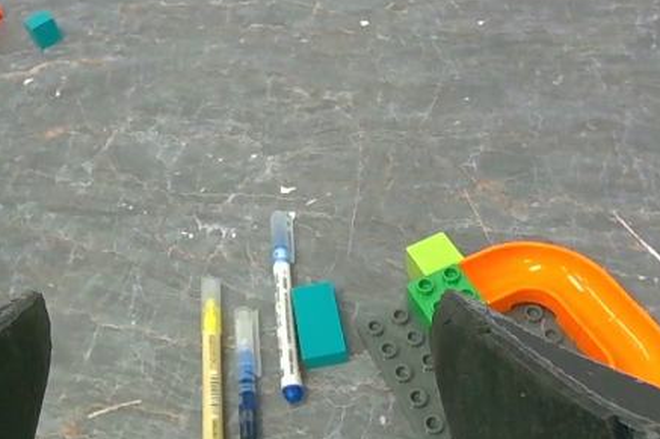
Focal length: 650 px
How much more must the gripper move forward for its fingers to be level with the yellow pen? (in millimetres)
95
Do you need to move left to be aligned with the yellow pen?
yes
